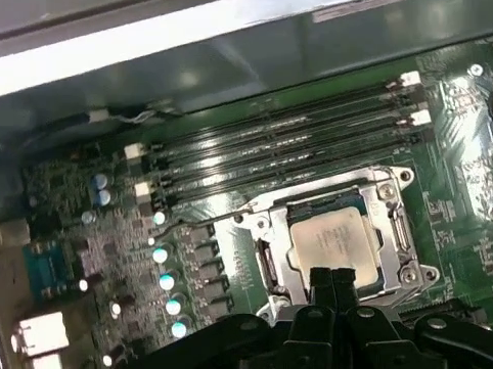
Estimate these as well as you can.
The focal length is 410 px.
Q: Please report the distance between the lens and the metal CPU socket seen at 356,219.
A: Seen from the camera, the metal CPU socket seen at 356,219 lies at a depth of 214 millimeters.
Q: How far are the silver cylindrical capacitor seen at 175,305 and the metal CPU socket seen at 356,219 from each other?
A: Taking depth into account, the silver cylindrical capacitor seen at 175,305 and the metal CPU socket seen at 356,219 are 107 millimeters apart.
